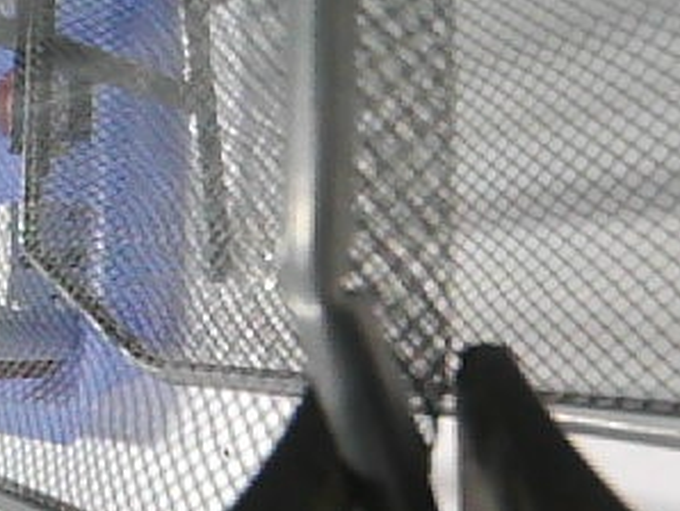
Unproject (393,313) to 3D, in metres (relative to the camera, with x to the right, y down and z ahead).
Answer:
(0.004, 0.005, 0.093)

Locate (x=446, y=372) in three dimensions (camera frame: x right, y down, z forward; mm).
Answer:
(9, 10, 101)

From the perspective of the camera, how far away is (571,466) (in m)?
0.09

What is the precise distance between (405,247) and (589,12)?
15.4 cm

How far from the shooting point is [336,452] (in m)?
0.09

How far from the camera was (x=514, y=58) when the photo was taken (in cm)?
25.0

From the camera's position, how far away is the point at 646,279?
23.1cm

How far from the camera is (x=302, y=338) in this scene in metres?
0.08

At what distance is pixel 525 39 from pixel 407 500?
17.5cm

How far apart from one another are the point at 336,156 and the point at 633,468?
171mm

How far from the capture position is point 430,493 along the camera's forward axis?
0.09 m

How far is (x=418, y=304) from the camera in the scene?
0.316ft

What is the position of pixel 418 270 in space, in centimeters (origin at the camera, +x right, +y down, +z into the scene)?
(0.7, 0.1, 9.6)

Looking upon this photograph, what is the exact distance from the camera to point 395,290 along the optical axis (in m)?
0.09

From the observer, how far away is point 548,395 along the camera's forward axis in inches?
8.04
